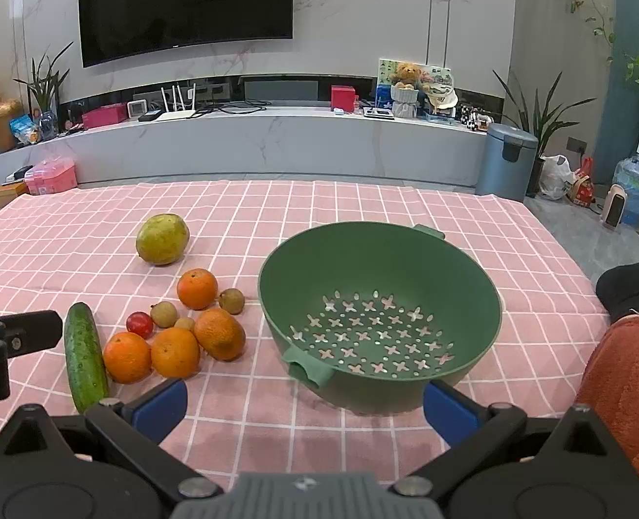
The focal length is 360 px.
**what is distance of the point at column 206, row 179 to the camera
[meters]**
approx. 1.765 m

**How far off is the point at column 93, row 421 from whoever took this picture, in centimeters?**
approx. 7.3 cm

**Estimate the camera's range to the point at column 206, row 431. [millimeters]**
approx. 249 mm

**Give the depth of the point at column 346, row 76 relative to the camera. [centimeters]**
approx. 176.9 cm

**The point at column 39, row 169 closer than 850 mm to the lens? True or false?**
false

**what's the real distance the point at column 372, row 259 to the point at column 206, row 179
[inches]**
approx. 62.0 in

